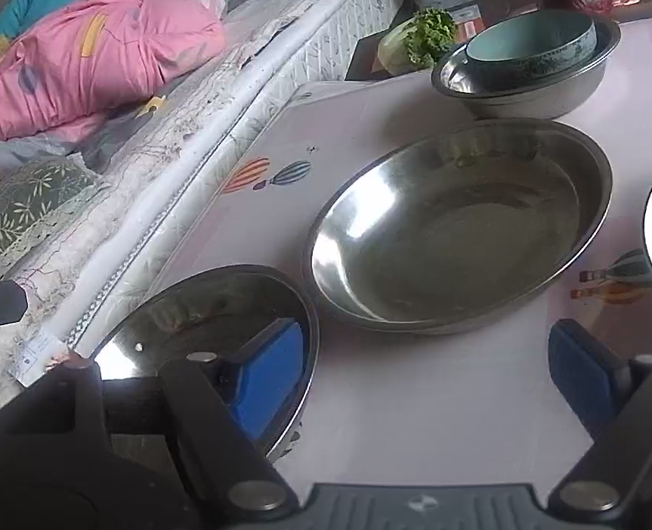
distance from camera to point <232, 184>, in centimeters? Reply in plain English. The depth of point <232, 184> is 59.2 centimeters.
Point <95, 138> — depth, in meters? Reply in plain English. From where the picture was taken, point <95, 138> is about 0.897 meters away.
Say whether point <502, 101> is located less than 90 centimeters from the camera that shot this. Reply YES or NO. YES
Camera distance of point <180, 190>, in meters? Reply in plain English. The distance between the lens and point <180, 190> is 0.700 meters.
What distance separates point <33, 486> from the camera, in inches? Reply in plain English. Point <33, 486> sits 2.3 inches from the camera.
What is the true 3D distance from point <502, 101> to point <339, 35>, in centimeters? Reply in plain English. The distance separating point <502, 101> and point <339, 35> is roughly 88.1 centimeters.
